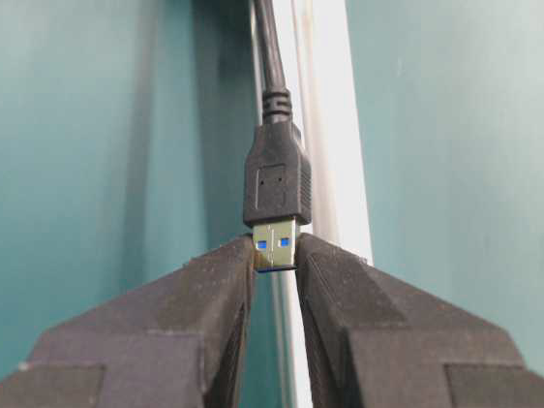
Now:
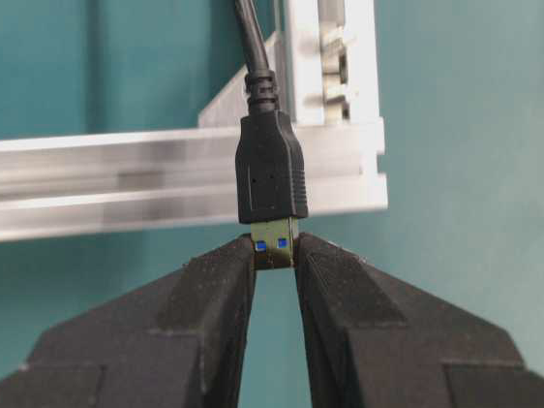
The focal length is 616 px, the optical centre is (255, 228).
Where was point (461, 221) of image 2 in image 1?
out of view
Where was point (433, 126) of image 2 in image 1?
out of view
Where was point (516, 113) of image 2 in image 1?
out of view
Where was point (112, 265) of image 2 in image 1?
moved
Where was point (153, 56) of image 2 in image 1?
out of view
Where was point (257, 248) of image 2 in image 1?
moved
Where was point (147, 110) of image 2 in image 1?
out of view
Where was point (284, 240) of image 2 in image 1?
moved
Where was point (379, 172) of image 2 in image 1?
out of view
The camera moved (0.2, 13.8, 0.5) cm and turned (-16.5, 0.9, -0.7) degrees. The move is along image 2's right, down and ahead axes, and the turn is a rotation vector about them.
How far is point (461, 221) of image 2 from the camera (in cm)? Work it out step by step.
Same point in image 1: out of view, so can't triangulate
Depth by eye ≈ 23.9 cm
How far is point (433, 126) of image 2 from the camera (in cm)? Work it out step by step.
Same point in image 1: out of view, so can't triangulate
Depth by eye ≈ 23.4 cm
